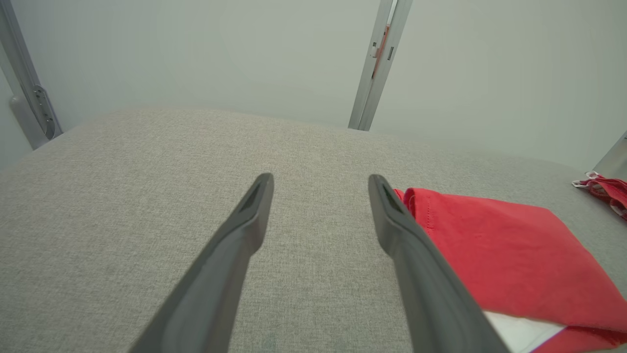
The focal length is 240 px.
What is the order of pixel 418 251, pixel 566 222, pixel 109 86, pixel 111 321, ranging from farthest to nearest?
1. pixel 109 86
2. pixel 566 222
3. pixel 111 321
4. pixel 418 251

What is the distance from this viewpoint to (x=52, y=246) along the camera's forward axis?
0.18m

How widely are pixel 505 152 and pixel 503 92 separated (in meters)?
0.24

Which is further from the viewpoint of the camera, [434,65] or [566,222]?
[434,65]

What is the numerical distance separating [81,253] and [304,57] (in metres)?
0.65

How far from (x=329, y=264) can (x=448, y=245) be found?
10.4 centimetres

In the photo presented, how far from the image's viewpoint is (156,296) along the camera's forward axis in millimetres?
169

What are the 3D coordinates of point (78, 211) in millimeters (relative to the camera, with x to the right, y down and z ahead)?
(-221, 41, 214)

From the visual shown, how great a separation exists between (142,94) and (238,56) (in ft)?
1.10

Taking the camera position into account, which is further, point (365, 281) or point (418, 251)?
point (365, 281)

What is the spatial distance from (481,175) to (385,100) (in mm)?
430

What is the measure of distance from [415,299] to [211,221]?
0.677ft

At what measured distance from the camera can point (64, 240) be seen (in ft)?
0.62

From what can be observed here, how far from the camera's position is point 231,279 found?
6.6cm

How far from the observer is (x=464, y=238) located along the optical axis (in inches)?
8.35

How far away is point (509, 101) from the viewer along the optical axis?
749 mm

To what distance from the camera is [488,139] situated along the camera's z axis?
823 millimetres

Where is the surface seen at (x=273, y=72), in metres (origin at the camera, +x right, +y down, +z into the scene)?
(-0.115, -0.279, 0.698)

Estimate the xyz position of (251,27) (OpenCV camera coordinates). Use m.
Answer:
(-0.166, -0.377, 0.634)

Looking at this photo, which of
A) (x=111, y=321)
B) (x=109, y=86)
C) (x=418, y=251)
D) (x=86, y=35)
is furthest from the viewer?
(x=109, y=86)

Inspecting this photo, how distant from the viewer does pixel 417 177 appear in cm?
34.3

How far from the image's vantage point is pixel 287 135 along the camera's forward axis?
0.39 metres

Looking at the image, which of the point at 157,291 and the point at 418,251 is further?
the point at 157,291
